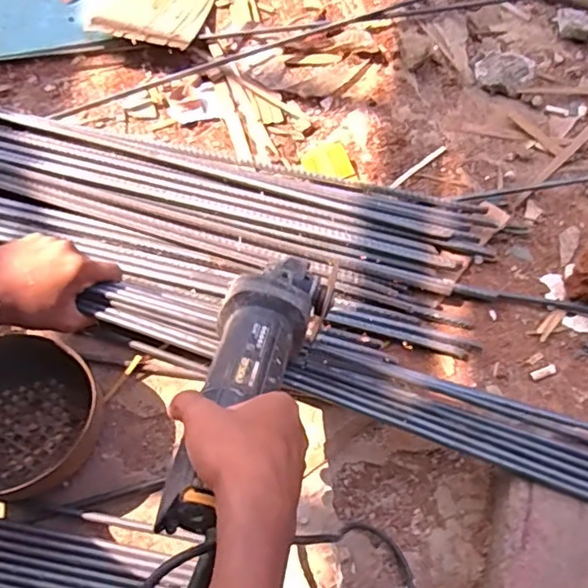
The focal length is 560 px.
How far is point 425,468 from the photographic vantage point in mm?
549

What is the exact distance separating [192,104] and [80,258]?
29.5 centimetres

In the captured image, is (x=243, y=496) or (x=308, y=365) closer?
(x=243, y=496)

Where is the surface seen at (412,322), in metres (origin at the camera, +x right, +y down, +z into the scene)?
(0.127, 0.031, 0.596)

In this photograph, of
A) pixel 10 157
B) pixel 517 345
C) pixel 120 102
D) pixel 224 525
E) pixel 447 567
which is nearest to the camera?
pixel 224 525

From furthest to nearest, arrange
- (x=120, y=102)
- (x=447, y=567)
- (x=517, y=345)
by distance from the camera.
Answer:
1. (x=120, y=102)
2. (x=517, y=345)
3. (x=447, y=567)

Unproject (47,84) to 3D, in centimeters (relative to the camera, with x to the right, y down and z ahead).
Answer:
(-31.2, -26.6, 74.2)

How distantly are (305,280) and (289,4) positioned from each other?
0.486 metres

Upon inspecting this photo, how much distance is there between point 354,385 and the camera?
0.517 meters

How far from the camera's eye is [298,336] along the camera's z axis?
47.4 centimetres

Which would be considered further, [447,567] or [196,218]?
[196,218]

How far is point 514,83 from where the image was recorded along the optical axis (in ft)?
2.330

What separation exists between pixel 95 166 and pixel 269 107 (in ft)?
0.737

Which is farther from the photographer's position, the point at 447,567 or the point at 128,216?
the point at 128,216

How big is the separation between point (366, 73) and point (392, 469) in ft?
1.620

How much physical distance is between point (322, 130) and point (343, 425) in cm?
37.1

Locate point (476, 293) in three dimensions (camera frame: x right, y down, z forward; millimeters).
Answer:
(199, 0, 604)

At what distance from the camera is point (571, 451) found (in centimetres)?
48.9

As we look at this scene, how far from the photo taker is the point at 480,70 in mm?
718

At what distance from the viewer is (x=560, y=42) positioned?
750mm

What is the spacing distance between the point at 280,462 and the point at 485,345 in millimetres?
346

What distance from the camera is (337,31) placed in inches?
29.19

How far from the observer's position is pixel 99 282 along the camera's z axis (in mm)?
543
